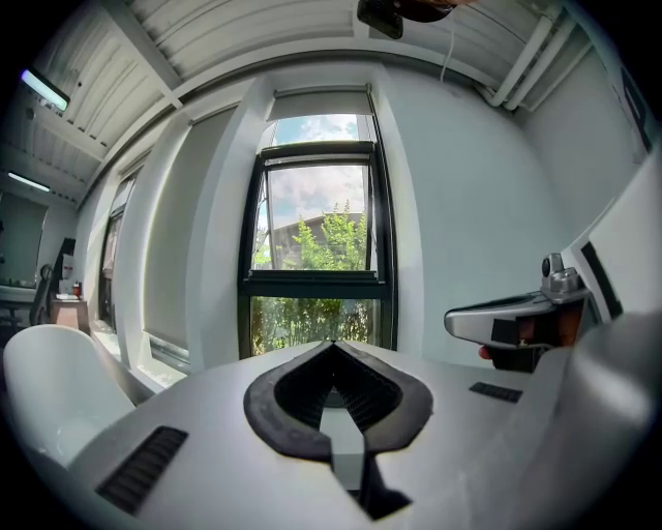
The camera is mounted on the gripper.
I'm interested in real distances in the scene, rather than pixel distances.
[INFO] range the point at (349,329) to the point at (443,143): 103.8 centimetres
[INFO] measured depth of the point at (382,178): 76.6 centimetres
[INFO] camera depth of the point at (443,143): 49.9 centimetres
